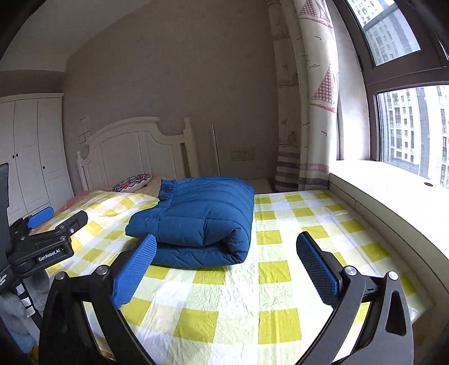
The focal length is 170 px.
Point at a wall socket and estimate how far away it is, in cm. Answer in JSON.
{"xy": [244, 155], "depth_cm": 133.7}
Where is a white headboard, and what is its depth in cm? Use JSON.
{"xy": [130, 147], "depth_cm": 143.0}
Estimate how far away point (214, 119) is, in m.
1.286
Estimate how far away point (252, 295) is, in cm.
24.7
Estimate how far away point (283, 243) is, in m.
0.367
